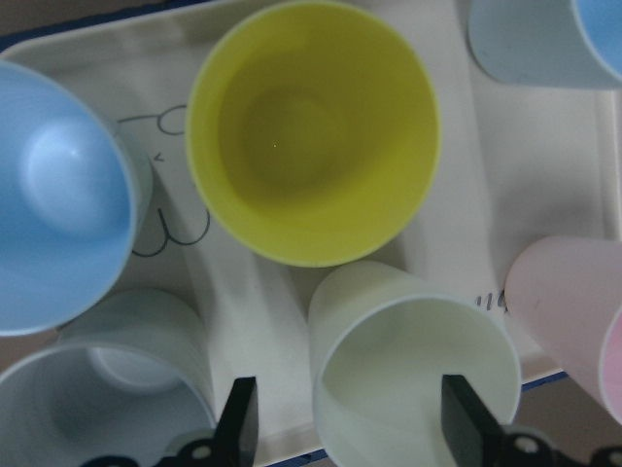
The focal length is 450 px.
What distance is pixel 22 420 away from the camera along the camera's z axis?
16.2cm

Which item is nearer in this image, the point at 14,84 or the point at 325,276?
the point at 14,84

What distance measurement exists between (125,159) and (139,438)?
0.129 meters

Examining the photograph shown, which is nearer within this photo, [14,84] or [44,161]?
[14,84]

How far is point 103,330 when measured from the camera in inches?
5.90

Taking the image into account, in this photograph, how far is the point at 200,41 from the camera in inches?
7.78

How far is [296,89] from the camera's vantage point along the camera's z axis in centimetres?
20.0

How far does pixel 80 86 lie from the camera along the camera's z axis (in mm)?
194

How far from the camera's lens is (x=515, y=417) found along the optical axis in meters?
0.270

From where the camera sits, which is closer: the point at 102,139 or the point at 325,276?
the point at 102,139

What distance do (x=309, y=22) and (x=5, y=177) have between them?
5.62 inches

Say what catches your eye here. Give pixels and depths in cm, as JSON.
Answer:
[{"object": "grey cup", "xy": [107, 379], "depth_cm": 21.9}]

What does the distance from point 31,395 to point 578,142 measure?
0.909ft

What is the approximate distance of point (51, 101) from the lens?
0.567ft

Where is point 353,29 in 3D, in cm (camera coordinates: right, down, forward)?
(1.2, -6.1, 13.3)

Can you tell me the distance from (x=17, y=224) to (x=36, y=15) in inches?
3.43

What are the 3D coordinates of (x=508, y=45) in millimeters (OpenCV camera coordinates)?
(77, -75, 177)

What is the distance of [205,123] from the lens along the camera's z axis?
144mm
